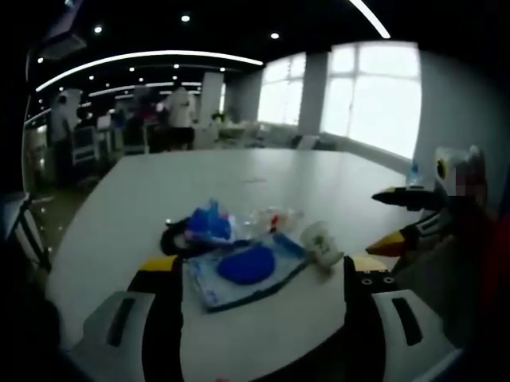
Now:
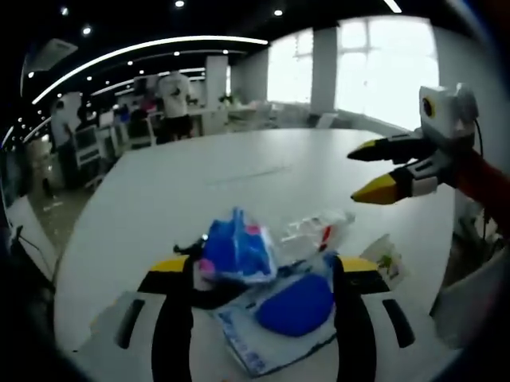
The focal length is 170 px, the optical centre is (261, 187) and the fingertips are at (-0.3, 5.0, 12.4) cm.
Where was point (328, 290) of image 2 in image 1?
[272, 258]
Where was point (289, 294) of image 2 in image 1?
[243, 257]
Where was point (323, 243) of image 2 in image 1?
[273, 227]
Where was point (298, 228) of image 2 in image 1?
[255, 214]
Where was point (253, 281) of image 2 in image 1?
[217, 242]
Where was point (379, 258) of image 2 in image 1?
[313, 237]
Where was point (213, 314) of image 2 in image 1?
[188, 261]
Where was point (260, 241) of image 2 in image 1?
[227, 222]
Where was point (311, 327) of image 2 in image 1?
[255, 280]
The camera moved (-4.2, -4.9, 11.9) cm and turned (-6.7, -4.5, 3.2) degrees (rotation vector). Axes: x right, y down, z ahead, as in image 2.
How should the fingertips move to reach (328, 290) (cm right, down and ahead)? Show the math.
Same point in image 1: (272, 258)
Lens distortion: too large to triangulate
Estimated depth ~ 19.1 cm
Right of the camera ~ 9.3 cm
Down from the camera ~ 14.6 cm
From the fingertips = (right, down, depth) - fingertips = (9.3, 14.6, 19.1) - (-0.3, 5.0, 12.4) = (9.6, 9.6, 6.7) cm
Would closing now pinch that exact spot? no
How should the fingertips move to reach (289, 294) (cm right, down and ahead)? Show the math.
Same point in image 1: (243, 257)
Lens distortion: too large to triangulate
Estimated depth ~ 19.2 cm
Right of the camera ~ 3.7 cm
Down from the camera ~ 14.5 cm
From the fingertips = (right, down, depth) - fingertips = (3.7, 14.5, 19.2) - (-0.3, 5.0, 12.4) = (4.0, 9.5, 6.8) cm
Would closing now pinch that exact spot? no
